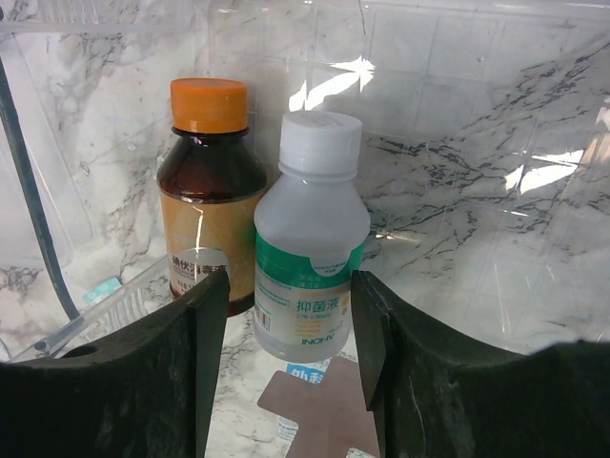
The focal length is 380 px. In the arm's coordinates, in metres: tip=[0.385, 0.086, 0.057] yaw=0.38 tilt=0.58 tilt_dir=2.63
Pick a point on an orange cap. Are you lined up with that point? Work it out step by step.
Orange cap: at (209, 107)
Where the gripper would land: (289, 276)
Offset right in the picture ≈ -0.031 m
Offset up in the picture ≈ 0.062 m
Picture right, in the arm's axes = (cos(yaw), sin(yaw)) = (cos(0.38), sin(0.38)) = (0.929, 0.371)
Picture up, in the arm's axes = (-sin(yaw), cos(yaw)) = (-0.371, 0.929)
Move = offset right · picture right + offset up · picture up = -0.031 · (0.929, 0.371) + 0.062 · (-0.371, 0.929) = (-0.052, 0.046) m
New position = tip + move = (0.385, 0.086) + (-0.052, 0.046) = (0.333, 0.132) m
Length of the move = √((-0.052)² + 0.046²) = 0.069 m
Lined up (within 0.02 m)? 0.069 ≥ 0.02, so no
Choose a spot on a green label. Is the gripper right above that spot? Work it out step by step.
Green label: at (308, 261)
Where the gripper would land: (289, 276)
Offset right in the picture ≈ 0.010 m
Offset up in the picture ≈ 0.012 m
Picture right, in the arm's axes = (cos(yaw), sin(yaw)) = (cos(0.38), sin(0.38)) = (0.929, 0.371)
Picture up, in the arm's axes = (-sin(yaw), cos(yaw)) = (-0.371, 0.929)
Move = offset right · picture right + offset up · picture up = 0.010 · (0.929, 0.371) + 0.012 · (-0.371, 0.929) = (0.005, 0.015) m
New position = tip + move = (0.385, 0.086) + (0.005, 0.015) = (0.390, 0.101) m
Length of the move = √(0.005² + 0.015²) = 0.016 m
Lined up (within 0.02 m)? 0.016 < 0.02, so yes
